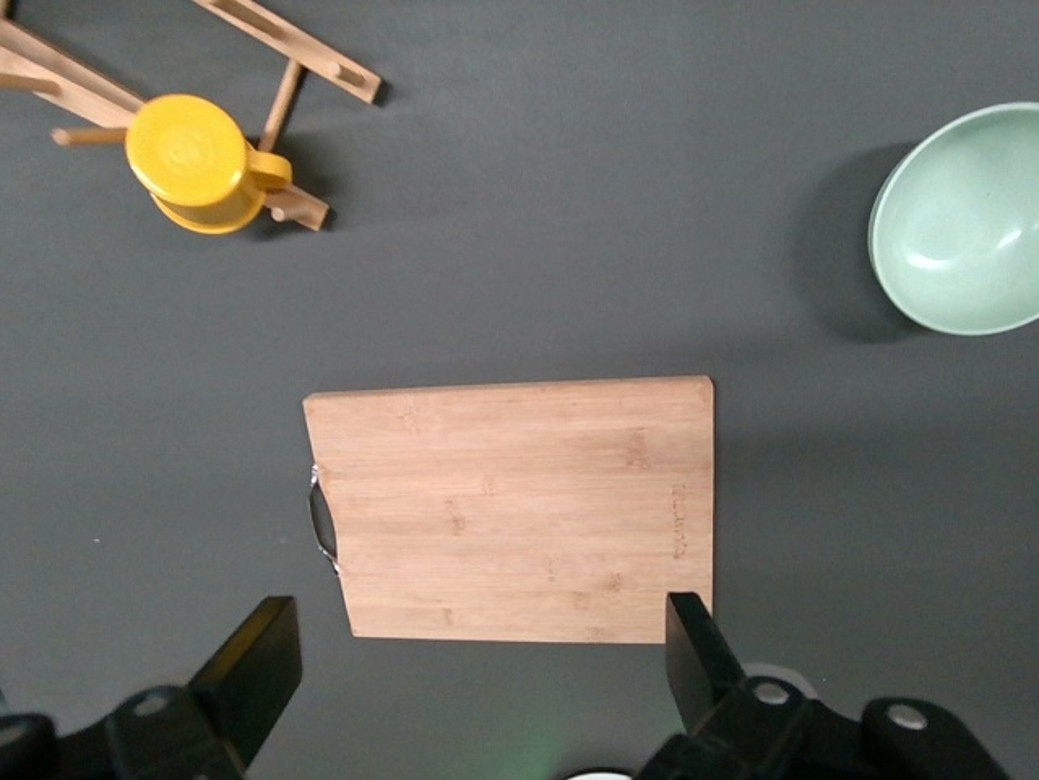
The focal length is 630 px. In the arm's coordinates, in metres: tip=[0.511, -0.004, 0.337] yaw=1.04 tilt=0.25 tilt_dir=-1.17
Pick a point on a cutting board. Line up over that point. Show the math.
Cutting board: pixel (510, 512)
Going straight down, the gripper lands at: (577, 350)
Gap right in the picture ≈ -0.054 m
Gap up in the picture ≈ -0.137 m
Picture right, in the arm's axes = (cos(yaw), sin(yaw)) = (cos(1.04), sin(1.04)) = (0.506, 0.862)
Picture up, in the arm's axes = (-sin(yaw), cos(yaw)) = (-0.862, 0.506)
Move = gap right · picture right + gap up · picture up = -0.054 · (0.506, 0.862) + (-0.137) · (-0.862, 0.506) = (0.091, -0.116) m
Target = tip + move = (0.511, -0.004) + (0.091, -0.116) = (0.602, -0.120) m
Length of the move = √(0.091² + (-0.116)²) = 0.147 m
Already lined up (within 0.02 m)? 0.147 ≥ 0.02, so no
